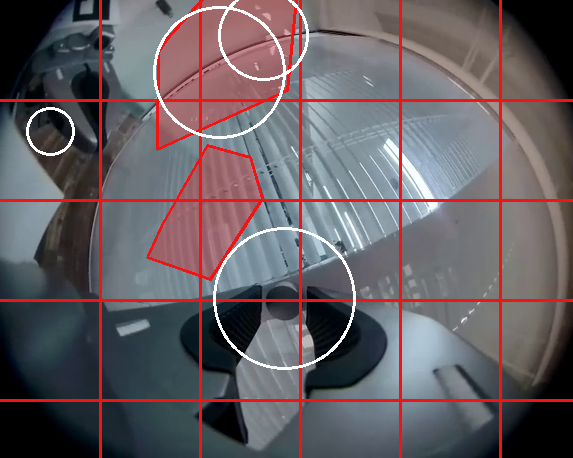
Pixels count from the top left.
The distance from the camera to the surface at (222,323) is 5.5cm.
